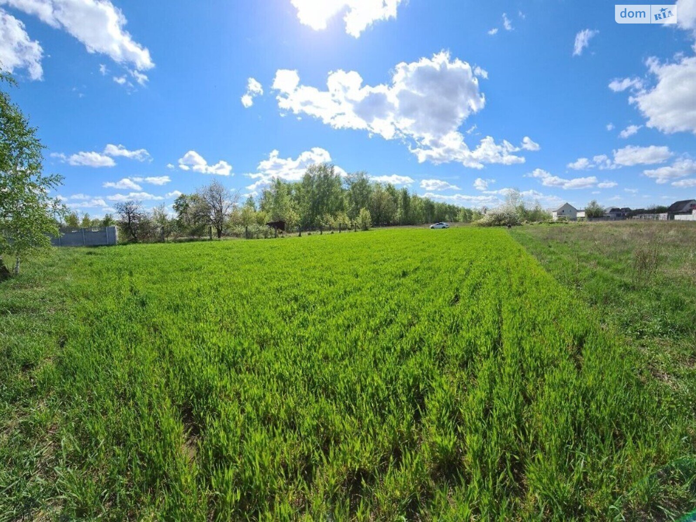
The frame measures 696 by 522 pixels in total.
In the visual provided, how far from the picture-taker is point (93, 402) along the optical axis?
368 centimetres

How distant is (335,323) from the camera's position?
19.7 ft

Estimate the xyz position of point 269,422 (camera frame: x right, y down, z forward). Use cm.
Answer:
(-86, 177, 326)

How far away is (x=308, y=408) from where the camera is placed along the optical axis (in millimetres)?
3314

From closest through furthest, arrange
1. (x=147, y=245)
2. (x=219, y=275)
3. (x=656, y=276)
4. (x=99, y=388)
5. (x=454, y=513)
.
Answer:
(x=454, y=513), (x=99, y=388), (x=656, y=276), (x=219, y=275), (x=147, y=245)

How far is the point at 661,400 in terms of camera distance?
351 centimetres

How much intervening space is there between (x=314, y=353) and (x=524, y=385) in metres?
2.90

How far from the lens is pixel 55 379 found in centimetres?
410

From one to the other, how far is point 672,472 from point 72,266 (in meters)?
21.7

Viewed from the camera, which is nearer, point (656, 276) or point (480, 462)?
point (480, 462)

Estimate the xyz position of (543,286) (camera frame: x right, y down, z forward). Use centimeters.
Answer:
(593, 76, 899)

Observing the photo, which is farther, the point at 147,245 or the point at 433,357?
the point at 147,245

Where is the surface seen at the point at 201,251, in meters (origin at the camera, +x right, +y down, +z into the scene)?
(-11.96, -0.80, 24.17)

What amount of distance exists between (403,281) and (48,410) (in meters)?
8.65

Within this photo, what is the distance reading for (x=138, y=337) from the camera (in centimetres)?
561

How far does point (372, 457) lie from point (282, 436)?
34.2 inches

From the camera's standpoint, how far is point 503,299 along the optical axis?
298 inches

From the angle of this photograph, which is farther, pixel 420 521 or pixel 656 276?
pixel 656 276

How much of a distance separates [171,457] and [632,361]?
6041 mm

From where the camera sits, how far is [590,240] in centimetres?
2267

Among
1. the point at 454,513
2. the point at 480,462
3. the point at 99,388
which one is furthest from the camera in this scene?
the point at 99,388

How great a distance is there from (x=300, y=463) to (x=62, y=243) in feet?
172

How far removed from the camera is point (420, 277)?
10875 mm
